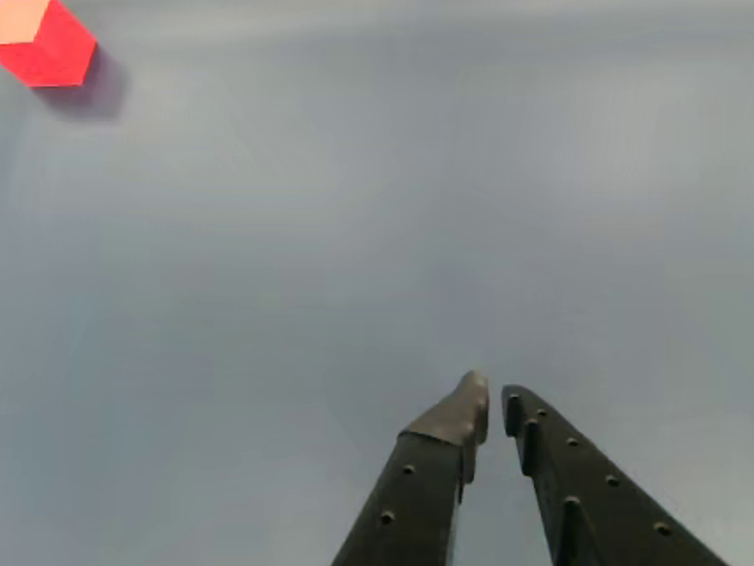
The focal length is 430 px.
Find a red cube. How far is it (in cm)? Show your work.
Position in the image: (39, 37)
Edge pixels: (13, 75), (66, 7)
Apparent span = √((66 - 13)² + (75 - 7)²) = 86 px
Real span ≈ 4.3 cm
Distance from the camera = focal length × real span / apparent span = 430 × 4.3 / 86 = 21.5 cm
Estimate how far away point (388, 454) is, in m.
0.16
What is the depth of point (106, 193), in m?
0.20
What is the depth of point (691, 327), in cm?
16.4
